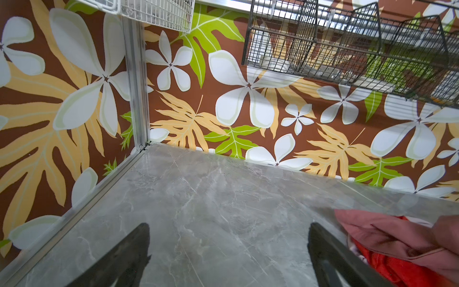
vertical gripper-frame offset to the cloth at x=394, y=237 in cm?
Answer:
down by 18.3
The cloth at x=394, y=237: how far in front of the fingers, along the direction the hand points in cm?
Answer:
11.9
Is the cloth at x=394, y=237 on the gripper's right or left side?
Answer:
right
